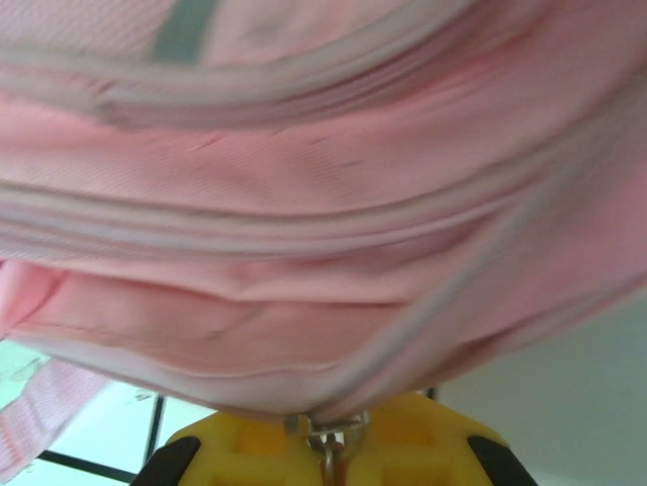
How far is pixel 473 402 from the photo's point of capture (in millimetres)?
131

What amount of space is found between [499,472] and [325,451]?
0.03 metres

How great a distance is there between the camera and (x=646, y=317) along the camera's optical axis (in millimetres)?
125

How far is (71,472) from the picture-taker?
155 millimetres

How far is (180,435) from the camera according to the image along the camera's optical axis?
0.07 meters

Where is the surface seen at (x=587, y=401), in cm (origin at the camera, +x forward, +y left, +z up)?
(12.4, -8.3, -4.8)

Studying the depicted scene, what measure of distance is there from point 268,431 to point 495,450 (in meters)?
0.04

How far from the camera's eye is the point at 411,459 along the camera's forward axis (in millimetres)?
58

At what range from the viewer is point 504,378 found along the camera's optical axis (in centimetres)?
13.0

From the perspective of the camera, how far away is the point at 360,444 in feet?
0.20

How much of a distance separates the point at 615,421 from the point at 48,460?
20.6 centimetres

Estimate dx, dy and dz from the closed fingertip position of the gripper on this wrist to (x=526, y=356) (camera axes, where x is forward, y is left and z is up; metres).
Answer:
(0.037, -0.065, -0.001)

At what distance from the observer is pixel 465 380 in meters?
0.13

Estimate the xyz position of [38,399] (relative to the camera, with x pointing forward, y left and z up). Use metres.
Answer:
(0.163, 0.117, -0.063)

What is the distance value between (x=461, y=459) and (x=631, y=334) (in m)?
0.10

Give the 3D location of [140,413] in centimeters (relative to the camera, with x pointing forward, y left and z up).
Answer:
(15.4, 7.1, -6.4)

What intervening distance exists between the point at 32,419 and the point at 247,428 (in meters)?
0.15

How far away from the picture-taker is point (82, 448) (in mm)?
156

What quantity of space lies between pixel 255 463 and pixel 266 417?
0.01 m
